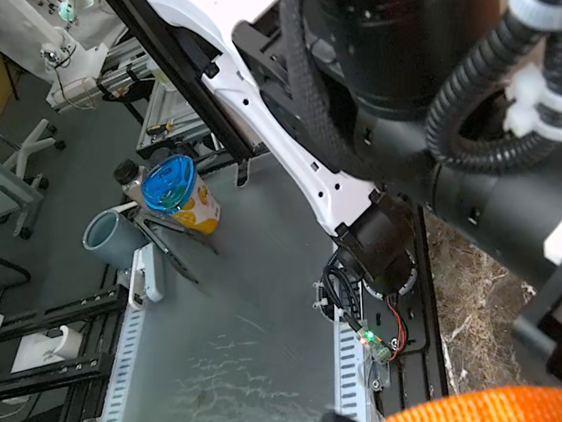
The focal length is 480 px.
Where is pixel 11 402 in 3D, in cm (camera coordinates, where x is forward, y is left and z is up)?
(85.4, 45.9, -31.0)

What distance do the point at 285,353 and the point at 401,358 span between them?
0.513 ft

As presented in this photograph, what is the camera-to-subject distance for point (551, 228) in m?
0.144

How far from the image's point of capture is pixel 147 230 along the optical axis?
0.865 meters

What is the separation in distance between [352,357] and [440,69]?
47.3 cm

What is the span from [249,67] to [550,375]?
211mm

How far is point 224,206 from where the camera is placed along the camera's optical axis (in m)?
0.832

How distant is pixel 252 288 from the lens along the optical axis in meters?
0.704

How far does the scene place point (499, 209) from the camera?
0.159m

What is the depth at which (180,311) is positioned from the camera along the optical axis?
29.60 inches

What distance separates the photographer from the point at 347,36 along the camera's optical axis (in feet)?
0.480

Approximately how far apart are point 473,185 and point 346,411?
1.419 feet

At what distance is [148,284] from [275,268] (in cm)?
21.7

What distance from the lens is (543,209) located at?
0.480ft

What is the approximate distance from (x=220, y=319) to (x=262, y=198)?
0.199m

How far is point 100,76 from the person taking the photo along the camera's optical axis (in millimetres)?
1310

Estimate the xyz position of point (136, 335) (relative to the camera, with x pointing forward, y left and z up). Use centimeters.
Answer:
(77.0, 22.4, -18.6)

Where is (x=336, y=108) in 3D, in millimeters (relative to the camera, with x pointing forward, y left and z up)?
(208, -25, 41)
